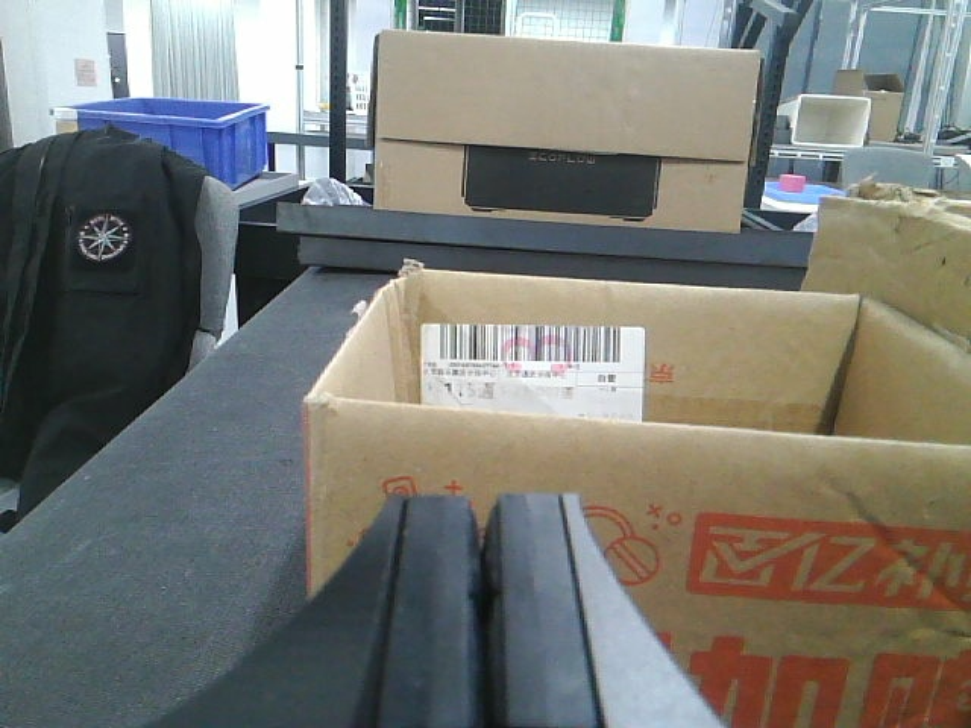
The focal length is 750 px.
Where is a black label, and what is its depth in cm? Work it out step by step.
Pixel: (507, 178)
Edge pixels: (464, 175), (658, 188)
Apparent size = √((658 − 464)² + (188 − 175)²) = 194 px
Physical size ≈ 24.9 cm
Distance = focal length × physical size / apparent size = 750 × 24.9 / 194 = 96.3 cm
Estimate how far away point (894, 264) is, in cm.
34.5
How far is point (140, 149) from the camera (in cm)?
110.0
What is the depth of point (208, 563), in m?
0.378
